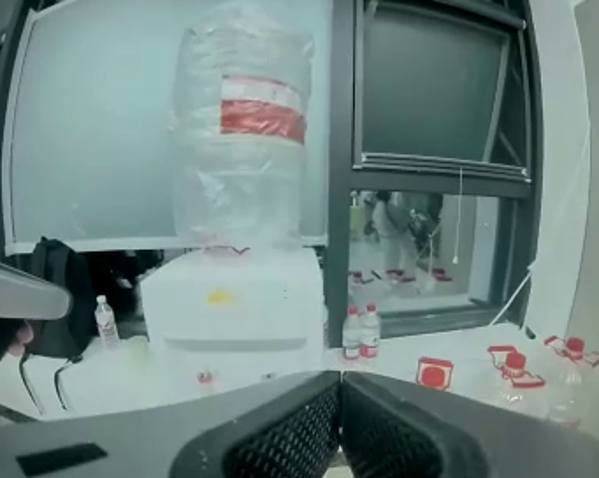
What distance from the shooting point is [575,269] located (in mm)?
719

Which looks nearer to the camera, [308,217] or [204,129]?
[204,129]

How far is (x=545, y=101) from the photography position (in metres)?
0.818

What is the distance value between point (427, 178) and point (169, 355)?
3.326ft

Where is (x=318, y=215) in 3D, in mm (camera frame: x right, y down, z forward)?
(76, -96, 1058)

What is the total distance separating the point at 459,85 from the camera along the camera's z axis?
3.283ft

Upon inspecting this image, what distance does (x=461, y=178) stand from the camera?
952 mm

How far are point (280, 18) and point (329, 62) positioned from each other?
70.5 centimetres

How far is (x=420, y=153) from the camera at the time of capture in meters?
1.055

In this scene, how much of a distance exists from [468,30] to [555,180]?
832mm

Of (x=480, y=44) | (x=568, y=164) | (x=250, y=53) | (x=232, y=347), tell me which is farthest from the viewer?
(x=480, y=44)

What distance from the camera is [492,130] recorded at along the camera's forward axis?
41.14 inches

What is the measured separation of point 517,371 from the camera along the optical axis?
58.3 centimetres

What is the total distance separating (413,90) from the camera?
1004 mm

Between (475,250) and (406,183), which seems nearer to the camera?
(406,183)

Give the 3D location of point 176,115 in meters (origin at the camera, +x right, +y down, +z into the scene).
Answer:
(-0.224, -0.219, 0.440)

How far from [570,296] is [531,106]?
89.6 cm

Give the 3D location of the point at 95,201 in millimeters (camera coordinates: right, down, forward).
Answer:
(-923, -169, 1071)

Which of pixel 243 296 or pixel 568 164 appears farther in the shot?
pixel 568 164

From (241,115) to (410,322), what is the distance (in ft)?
3.588

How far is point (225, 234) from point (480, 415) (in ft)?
1.365

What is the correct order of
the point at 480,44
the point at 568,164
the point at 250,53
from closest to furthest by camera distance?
the point at 250,53
the point at 568,164
the point at 480,44

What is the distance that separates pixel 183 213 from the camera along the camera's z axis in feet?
1.488
